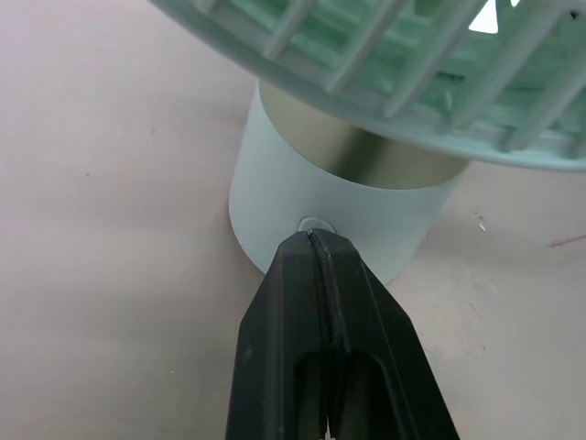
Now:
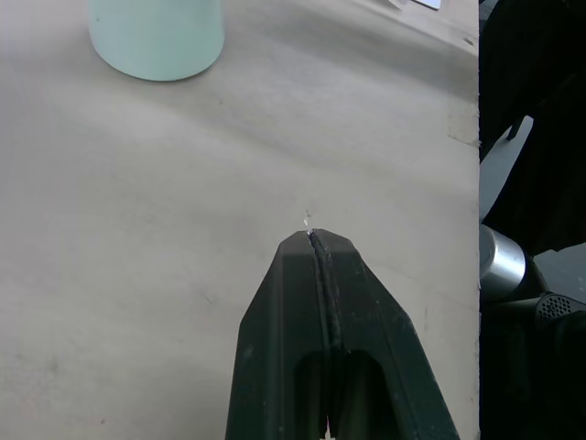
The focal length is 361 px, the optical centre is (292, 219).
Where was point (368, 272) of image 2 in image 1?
on the gripper
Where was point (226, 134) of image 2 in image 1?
hidden
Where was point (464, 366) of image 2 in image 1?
out of view
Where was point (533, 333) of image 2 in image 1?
out of view
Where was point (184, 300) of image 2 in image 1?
hidden
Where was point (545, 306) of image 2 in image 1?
out of view
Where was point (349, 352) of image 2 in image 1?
on the gripper
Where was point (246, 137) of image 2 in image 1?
hidden
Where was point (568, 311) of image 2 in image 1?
out of view
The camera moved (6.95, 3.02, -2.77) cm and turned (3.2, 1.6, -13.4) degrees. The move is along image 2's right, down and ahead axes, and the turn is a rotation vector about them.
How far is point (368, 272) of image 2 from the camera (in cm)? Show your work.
Same point in image 1: it moves with the camera, so can't triangulate
Estimated depth ≈ 7.3 cm
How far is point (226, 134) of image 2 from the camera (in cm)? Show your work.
Same point in image 1: hidden, so can't triangulate
Estimated depth ≈ 20.2 cm
